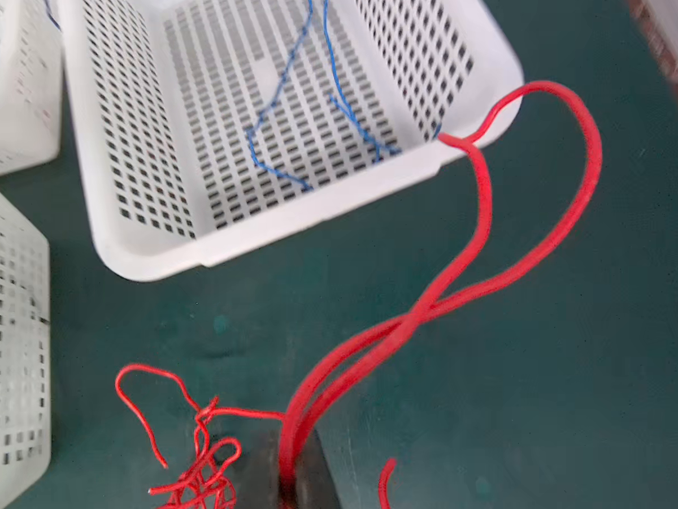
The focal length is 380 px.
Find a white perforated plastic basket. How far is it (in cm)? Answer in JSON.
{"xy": [179, 18], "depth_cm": 41.0}
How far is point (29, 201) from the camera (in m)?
0.385
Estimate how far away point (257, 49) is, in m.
0.376
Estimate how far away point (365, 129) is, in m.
0.330
